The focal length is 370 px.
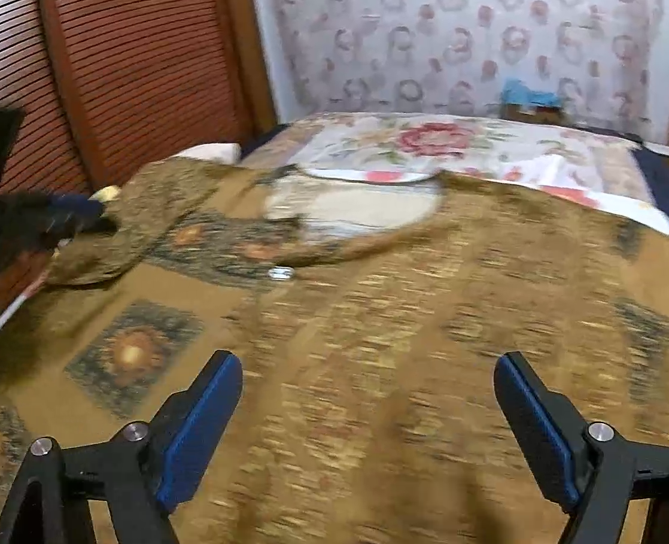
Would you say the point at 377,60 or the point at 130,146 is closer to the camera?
the point at 130,146

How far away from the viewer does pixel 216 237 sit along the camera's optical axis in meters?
0.371

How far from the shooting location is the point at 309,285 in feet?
0.941

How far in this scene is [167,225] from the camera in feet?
1.336

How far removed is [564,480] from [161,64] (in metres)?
1.254

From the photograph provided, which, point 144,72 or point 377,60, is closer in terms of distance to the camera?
point 144,72

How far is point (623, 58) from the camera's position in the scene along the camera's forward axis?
1162 millimetres

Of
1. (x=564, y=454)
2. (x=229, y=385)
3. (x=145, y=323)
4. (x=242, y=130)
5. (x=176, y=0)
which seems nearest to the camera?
(x=564, y=454)

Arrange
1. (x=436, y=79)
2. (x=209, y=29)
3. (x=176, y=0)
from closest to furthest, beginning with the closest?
1. (x=176, y=0)
2. (x=209, y=29)
3. (x=436, y=79)

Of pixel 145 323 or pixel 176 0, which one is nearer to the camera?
pixel 145 323

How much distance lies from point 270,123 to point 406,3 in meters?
0.953

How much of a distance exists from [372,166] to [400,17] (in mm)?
1167

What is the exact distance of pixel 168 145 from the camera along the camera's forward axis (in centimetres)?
104.4

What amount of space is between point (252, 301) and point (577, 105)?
6.310ft

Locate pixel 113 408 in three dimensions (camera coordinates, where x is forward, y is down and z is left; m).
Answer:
(0.225, 0.100, 0.164)

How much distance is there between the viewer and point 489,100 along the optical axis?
1.694m

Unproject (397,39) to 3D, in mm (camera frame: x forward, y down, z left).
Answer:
(1685, -1232, -305)

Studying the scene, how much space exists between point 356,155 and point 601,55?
1384 mm

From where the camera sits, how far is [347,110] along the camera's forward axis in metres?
2.075

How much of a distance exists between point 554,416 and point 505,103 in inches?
73.74

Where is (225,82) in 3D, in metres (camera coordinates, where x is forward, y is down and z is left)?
(1.200, -0.681, 0.416)

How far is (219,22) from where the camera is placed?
108.0 cm

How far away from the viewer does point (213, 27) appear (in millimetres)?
1070
